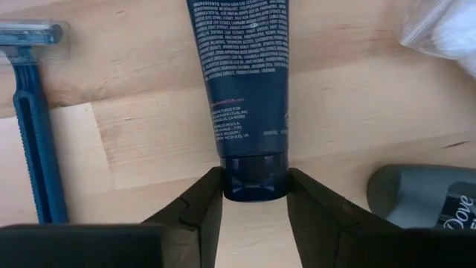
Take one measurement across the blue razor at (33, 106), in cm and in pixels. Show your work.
Physical size ≈ 8.9 cm
Endpoints: (30, 20), (37, 211)
Size in pixels = √((37 - 30)² + (211 - 20)²) = 191 px
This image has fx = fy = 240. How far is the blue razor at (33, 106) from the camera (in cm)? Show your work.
Depth = focal length · physical size / size in pixels = 240 · 8.9 / 191 = 11.2 cm
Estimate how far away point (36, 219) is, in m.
0.128
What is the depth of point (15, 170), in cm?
12.3
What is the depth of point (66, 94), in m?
0.116
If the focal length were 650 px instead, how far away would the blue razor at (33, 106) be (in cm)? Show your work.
Depth = focal length · physical size / size in pixels = 650 · 8.9 / 191 = 30.3 cm
